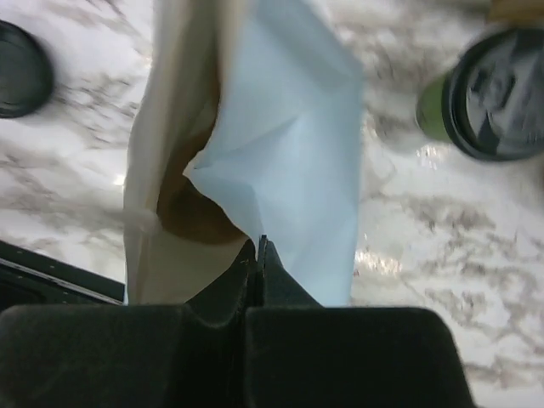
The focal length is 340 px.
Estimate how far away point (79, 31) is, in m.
0.341
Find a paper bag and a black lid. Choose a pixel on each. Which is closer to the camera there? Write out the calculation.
Paper bag: at (205, 44), depth ≈ 18.5 cm
Black lid: at (27, 80), depth ≈ 33.0 cm
Compare the depths: 18.5 < 33.0
Closer: paper bag
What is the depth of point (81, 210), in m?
0.380
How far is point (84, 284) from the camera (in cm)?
40.2
